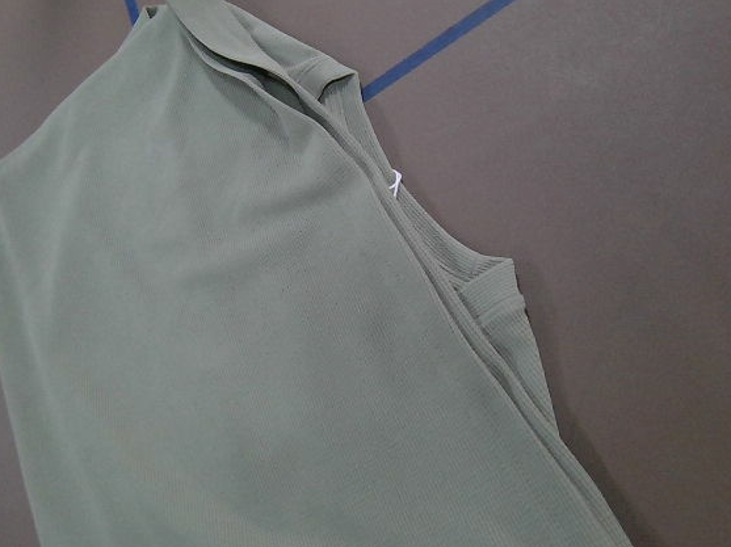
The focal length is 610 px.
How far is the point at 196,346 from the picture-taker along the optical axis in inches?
15.13

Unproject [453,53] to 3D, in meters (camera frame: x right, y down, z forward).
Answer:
(0.051, -0.128, 0.357)

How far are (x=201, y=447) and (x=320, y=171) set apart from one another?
0.602ft

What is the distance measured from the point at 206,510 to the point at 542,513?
0.19 metres

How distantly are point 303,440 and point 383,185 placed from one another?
5.91 inches

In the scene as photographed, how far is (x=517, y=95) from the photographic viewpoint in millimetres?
333

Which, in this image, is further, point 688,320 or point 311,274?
point 311,274

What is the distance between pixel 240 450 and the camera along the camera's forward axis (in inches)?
13.81

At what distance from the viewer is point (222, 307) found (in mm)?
383

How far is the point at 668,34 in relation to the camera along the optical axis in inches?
12.03

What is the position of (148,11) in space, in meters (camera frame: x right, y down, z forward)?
(-0.178, -0.216, 0.496)

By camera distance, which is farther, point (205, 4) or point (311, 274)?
point (205, 4)

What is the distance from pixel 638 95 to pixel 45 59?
19.64 inches

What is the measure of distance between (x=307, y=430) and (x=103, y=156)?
28.5 centimetres

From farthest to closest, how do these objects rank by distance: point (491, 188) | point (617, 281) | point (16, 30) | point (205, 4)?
1. point (16, 30)
2. point (205, 4)
3. point (491, 188)
4. point (617, 281)

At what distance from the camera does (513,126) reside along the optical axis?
329mm

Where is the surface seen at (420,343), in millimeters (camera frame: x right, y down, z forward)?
(29, 36, 318)

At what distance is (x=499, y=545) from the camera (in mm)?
279

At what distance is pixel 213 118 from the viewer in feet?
1.41

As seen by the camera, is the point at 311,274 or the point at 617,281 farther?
the point at 311,274

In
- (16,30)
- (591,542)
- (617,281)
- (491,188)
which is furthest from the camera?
(16,30)

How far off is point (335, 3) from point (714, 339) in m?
0.30

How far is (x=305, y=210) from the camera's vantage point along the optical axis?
37.2 centimetres
